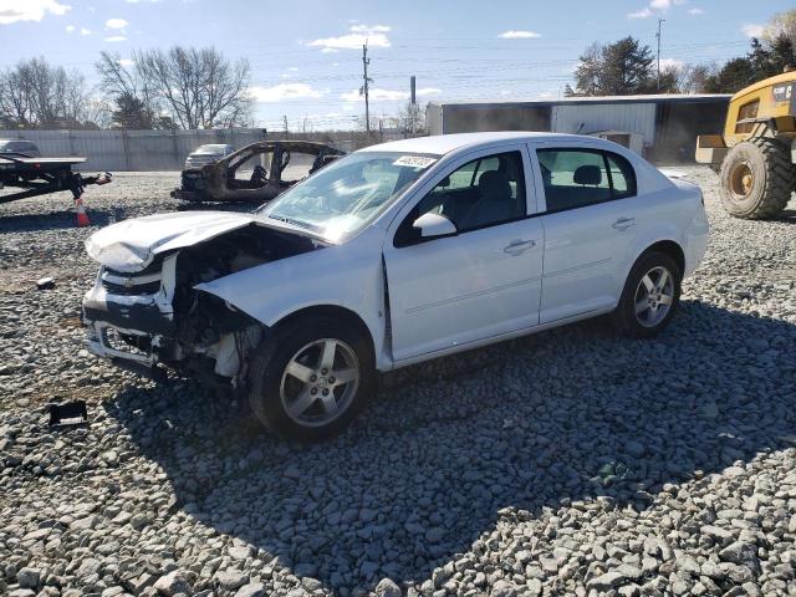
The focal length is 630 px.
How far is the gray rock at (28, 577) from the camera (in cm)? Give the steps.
Edges: (16, 578), (41, 578)
True size ≈ 11.0 cm
Apparent size = 41 - 16 = 25 px
Distance from the camera = focal length × true size / apparent size = 630 × 11.0 / 25 = 277.2 cm
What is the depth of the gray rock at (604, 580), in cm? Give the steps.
Edges: (588, 588), (622, 573)
True size ≈ 14.9 cm
Apparent size = √((622 - 588)² + (588 - 573)²) = 37 px
Distance from the camera = focal length × true size / apparent size = 630 × 14.9 / 37 = 253.7 cm
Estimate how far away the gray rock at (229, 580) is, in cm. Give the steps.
Edges: (218, 582), (248, 574)
True size ≈ 13.3 cm
Apparent size = √((248 - 218)² + (582 - 574)²) = 31 px
Distance from the camera = focal length × true size / apparent size = 630 × 13.3 / 31 = 270.3 cm
